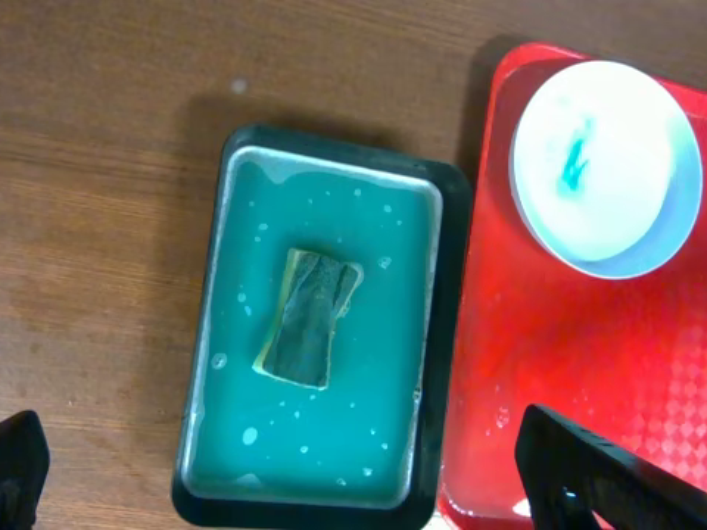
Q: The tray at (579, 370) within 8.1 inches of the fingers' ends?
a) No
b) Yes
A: a
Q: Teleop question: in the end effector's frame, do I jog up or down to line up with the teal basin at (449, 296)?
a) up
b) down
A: b
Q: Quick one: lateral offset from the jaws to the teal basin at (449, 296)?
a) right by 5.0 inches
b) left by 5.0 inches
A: a
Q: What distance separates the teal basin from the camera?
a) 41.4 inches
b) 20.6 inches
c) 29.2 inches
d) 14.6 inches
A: d
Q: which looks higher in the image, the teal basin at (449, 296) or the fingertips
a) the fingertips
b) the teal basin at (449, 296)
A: b
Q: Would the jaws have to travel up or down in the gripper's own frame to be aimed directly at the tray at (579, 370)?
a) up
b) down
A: b
